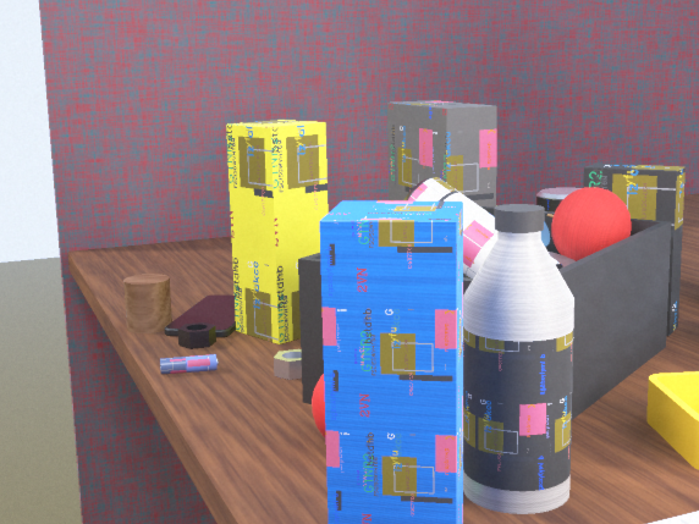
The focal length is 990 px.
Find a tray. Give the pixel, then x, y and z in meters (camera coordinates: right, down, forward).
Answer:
(689,428), at (0.231, 0.113, 0.674)

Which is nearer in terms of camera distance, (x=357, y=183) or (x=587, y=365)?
(x=587, y=365)

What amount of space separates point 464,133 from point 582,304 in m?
0.35

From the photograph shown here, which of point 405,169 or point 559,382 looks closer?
point 559,382

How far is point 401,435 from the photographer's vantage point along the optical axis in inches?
20.73

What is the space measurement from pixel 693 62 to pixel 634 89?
13.6cm

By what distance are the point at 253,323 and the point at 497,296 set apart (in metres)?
0.45

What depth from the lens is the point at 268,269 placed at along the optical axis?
0.96m

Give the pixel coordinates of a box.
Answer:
(274, 219)

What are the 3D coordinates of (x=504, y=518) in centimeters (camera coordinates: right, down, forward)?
(9.4, 15.6, 60.5)

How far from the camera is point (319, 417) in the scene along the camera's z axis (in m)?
0.69

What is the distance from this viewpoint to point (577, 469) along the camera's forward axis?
0.67 m

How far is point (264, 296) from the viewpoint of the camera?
975mm

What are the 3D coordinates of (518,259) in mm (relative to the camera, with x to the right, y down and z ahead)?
(101, -1, 593)

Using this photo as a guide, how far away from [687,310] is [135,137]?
2.696ft

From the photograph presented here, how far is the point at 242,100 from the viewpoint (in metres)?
1.51

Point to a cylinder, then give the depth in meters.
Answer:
[148, 303], 1.015 meters

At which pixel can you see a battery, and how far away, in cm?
(188, 364), 88.7 cm

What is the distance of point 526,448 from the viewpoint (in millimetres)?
601

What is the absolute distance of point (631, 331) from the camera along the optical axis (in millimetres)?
850

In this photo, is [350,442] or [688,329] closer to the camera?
[350,442]
